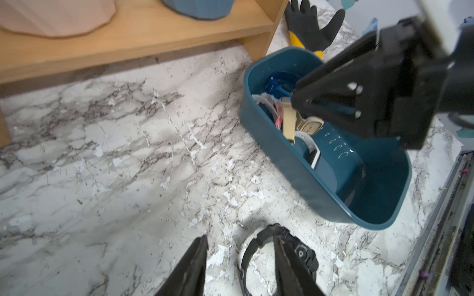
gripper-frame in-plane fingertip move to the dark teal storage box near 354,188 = Right 18.5 centimeters, down 8.3 centimeters.
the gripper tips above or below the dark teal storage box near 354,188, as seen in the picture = Below.
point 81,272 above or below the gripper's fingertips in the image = Below.
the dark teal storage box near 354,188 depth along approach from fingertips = 14.9 centimeters.
